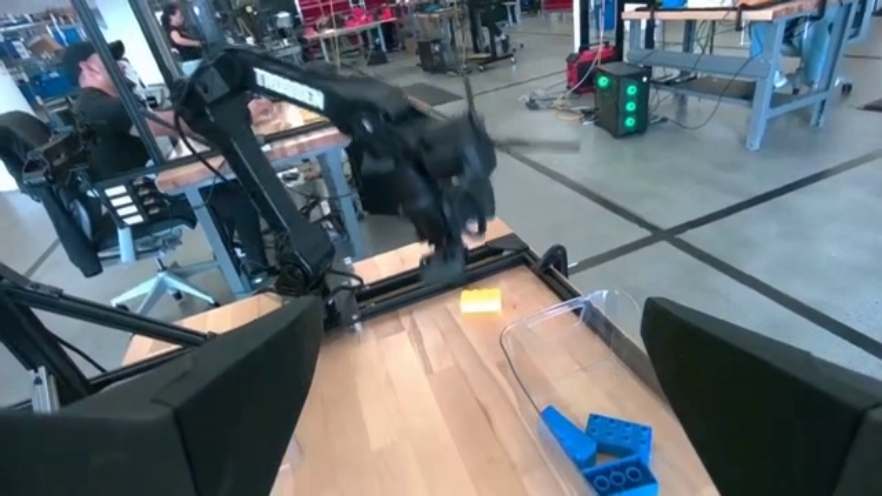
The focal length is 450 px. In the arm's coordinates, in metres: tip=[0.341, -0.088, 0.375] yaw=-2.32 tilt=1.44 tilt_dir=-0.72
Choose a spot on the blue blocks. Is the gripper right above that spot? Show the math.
Blue blocks: at (601, 448)
Where the gripper would land: below the picture
Error right in the picture ≈ 0.092 m
Error up in the picture ≈ 0.220 m
Picture right, in the arm's axes = (cos(yaw), sin(yaw)) = (cos(-2.32), sin(-2.32)) = (-0.681, -0.732)
Picture up, in the arm's axes = (-sin(yaw), cos(yaw)) = (0.732, -0.681)
Move = error right × picture right + error up × picture up = 0.092 × (-0.681, -0.732) + 0.220 × (0.732, -0.681) = (0.098, -0.217) m
New position = tip + move = (0.341, -0.088) + (0.098, -0.217) = (0.439, -0.305) m
Length of the move = √(0.098² + (-0.217)²) = 0.238 m
Lined up (within 0.02 m)? 0.238 ≥ 0.02, so no
